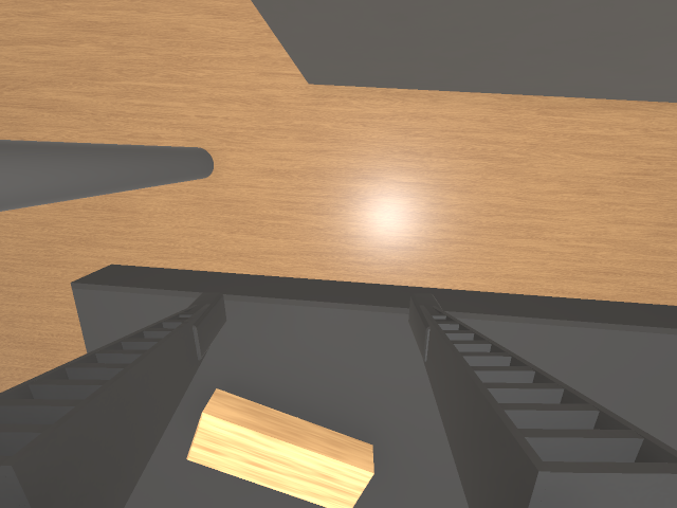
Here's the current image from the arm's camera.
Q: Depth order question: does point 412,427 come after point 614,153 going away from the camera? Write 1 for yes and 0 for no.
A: 0
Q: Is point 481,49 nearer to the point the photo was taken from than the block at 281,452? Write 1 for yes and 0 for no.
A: 0
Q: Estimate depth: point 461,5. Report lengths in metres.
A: Around 0.361 metres.
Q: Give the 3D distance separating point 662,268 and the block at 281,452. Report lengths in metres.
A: Around 1.286 metres.
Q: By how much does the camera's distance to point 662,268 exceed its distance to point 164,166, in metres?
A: Around 0.256 metres.
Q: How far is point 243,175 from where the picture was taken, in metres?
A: Around 0.920 metres.
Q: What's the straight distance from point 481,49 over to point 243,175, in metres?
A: Around 0.673 metres.
